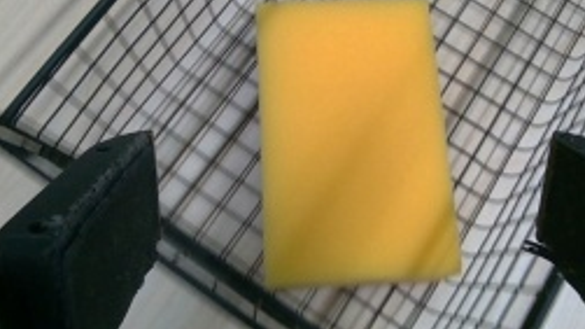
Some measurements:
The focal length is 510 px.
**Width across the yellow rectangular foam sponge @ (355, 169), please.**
Roughly 2.6 in.

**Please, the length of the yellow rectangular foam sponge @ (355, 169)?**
That's around 4.1 in.

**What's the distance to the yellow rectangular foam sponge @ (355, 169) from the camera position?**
About 7.1 in.

